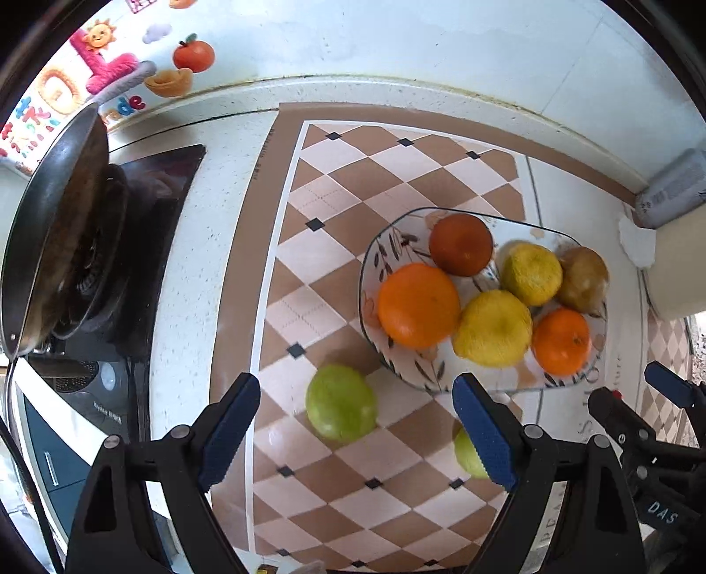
<question>Does the round orange @ (418, 300) come in narrower than 10 cm?
(A) No (B) Yes</question>
<answer>(B)</answer>
<question>Where the round orange @ (418, 300) currently is, that's where the patterned oval plate @ (432, 369) should go; what's the move in the camera's left/right, up/down and forward/back directions?
(A) right 2.2 cm, then up 5.8 cm, then back 3.3 cm (B) left 2.2 cm, then down 5.8 cm, then back 3.3 cm (C) left 2.2 cm, then up 5.8 cm, then back 3.3 cm (D) right 2.2 cm, then down 5.8 cm, then back 3.3 cm</question>
<answer>(C)</answer>
